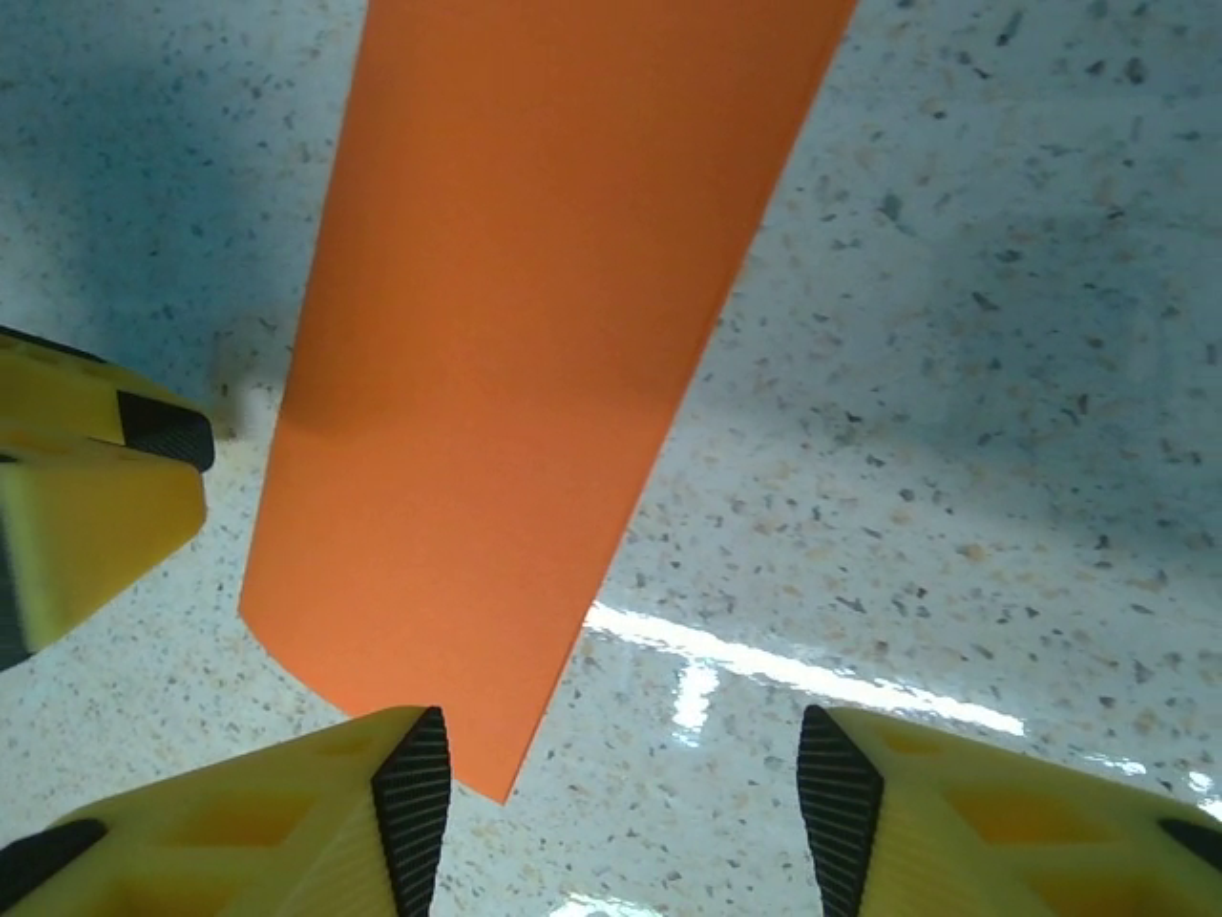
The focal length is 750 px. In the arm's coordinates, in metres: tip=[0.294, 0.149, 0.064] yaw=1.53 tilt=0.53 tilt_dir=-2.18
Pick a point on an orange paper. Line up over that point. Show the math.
Orange paper: pixel (558, 167)
Spot straight below the gripper: (755, 596)
Offset right in the picture ~ -0.040 m
Offset up in the picture ~ 0.082 m
Picture right, in the arm's axes = (cos(yaw), sin(yaw)) = (cos(1.53), sin(1.53)) = (0.041, 0.999)
Picture up, in the arm's axes = (-sin(yaw), cos(yaw)) = (-0.999, 0.041)
Move = offset right * picture right + offset up * picture up = -0.040 * (0.041, 0.999) + 0.082 * (-0.999, 0.041) = (-0.084, -0.037) m
Goal = tip + move = (0.294, 0.149) + (-0.084, -0.037) = (0.210, 0.112) m
Length of the move = sqrt((-0.084)**2 + (-0.037)**2) = 0.092 m
Lined up before moving (within 0.02 m)? 0.092 >= 0.02, so no
